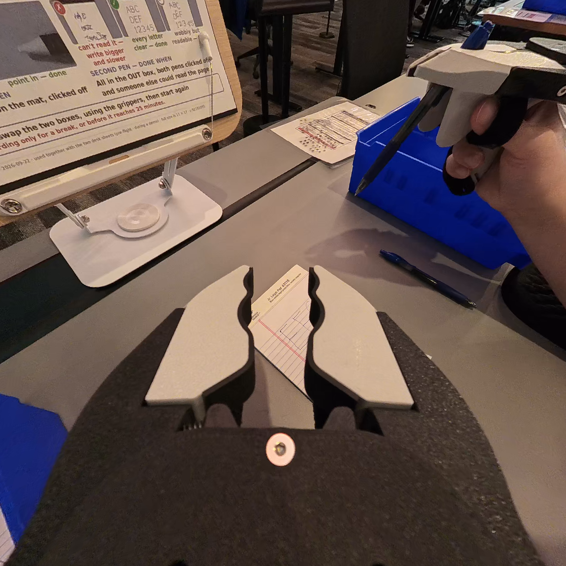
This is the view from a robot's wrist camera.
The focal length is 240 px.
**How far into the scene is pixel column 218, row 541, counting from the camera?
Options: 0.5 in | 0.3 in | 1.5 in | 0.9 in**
1.5 in

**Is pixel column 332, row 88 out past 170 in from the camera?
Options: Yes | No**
No

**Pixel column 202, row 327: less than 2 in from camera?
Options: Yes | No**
No

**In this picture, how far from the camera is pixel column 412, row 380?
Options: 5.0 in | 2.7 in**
2.7 in

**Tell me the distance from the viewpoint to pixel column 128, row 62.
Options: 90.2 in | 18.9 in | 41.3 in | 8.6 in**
8.6 in

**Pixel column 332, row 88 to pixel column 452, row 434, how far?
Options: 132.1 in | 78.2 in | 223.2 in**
132.1 in

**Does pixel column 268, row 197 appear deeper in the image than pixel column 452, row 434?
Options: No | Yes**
Yes

